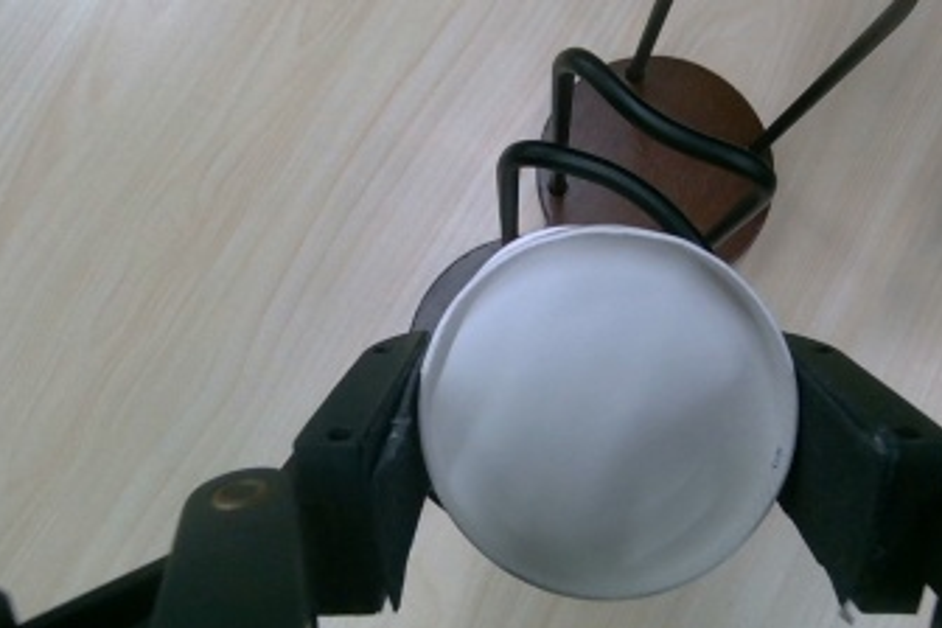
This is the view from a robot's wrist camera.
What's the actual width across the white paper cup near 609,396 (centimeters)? About 5.2 cm across.
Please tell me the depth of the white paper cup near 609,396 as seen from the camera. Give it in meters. Estimated at 0.085 m.
